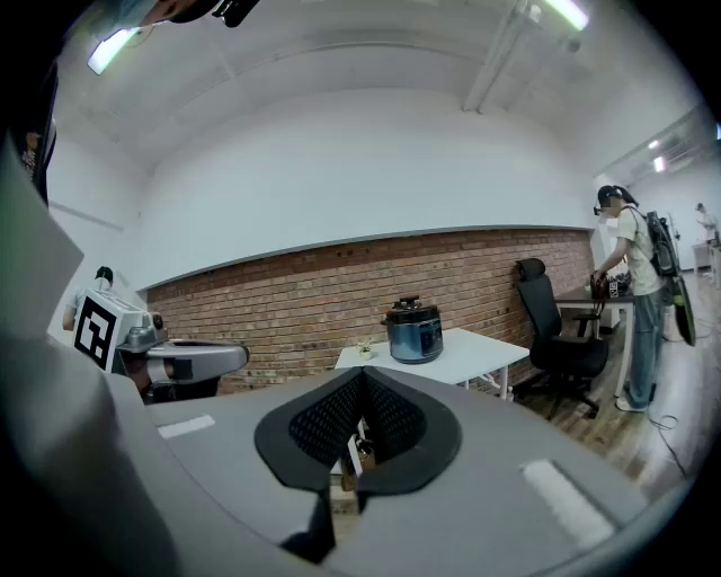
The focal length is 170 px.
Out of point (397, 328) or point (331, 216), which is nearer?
point (397, 328)

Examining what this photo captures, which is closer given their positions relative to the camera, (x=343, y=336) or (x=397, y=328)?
(x=397, y=328)

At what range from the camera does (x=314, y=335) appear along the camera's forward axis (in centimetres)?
108.8

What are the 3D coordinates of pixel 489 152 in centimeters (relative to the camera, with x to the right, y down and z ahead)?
(112.4, -118.8, 106.5)

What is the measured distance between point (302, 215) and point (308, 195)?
0.151m

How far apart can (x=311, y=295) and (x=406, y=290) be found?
632 millimetres

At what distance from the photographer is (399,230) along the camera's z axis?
1000mm

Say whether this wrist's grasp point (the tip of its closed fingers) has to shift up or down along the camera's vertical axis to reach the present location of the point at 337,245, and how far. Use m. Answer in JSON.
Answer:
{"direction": "up", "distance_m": 0.335}

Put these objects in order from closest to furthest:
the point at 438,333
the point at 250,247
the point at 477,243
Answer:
the point at 438,333 < the point at 250,247 < the point at 477,243

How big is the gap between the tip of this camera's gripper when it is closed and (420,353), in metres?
0.616

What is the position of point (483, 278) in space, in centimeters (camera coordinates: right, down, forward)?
(90.2, -5.6, 111.5)

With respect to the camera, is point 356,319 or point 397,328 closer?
point 397,328

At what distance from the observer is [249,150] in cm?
104.5

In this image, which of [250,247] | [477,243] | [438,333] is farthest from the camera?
[477,243]

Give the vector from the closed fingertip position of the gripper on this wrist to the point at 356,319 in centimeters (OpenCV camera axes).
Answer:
(-3.4, 16.3, 98.9)

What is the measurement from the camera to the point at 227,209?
100.8 centimetres

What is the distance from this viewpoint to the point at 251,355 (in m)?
1.077

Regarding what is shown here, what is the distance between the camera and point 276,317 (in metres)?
1.099

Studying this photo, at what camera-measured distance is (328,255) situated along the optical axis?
1.131 metres

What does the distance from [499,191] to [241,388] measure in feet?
8.432

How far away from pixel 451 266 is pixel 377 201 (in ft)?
2.208

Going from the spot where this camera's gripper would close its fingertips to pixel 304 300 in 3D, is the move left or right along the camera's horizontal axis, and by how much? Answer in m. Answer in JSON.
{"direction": "left", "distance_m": 0.383}

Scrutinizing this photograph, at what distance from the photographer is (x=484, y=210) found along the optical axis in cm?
101.7

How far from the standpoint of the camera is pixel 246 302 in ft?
3.634

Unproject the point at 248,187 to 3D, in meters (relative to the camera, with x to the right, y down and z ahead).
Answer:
(-0.848, -0.733, 1.019)

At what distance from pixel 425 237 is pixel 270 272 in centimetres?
112.3

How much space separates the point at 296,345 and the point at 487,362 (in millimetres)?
1079
